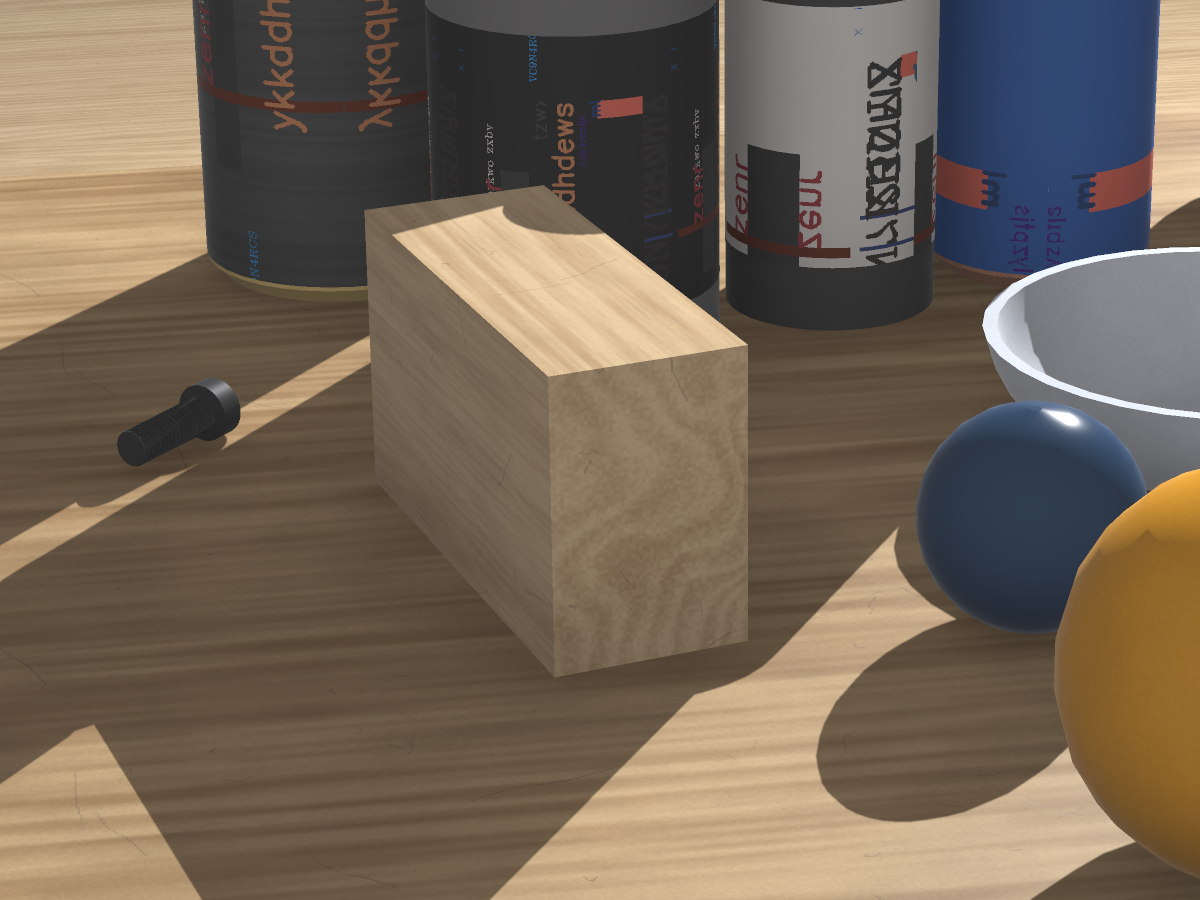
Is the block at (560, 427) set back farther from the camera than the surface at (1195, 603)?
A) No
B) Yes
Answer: B)
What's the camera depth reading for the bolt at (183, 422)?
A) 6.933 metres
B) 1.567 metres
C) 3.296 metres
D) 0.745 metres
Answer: D)
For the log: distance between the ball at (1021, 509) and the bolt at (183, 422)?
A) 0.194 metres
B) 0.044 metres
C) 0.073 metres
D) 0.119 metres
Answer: A)
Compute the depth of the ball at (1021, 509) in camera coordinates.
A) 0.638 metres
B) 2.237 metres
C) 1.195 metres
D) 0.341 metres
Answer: A)
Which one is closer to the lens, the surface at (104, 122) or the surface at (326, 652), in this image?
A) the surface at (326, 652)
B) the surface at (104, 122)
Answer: A)
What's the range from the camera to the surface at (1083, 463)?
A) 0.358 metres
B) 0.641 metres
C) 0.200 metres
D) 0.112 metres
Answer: B)
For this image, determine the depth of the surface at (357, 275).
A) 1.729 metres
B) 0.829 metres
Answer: B)
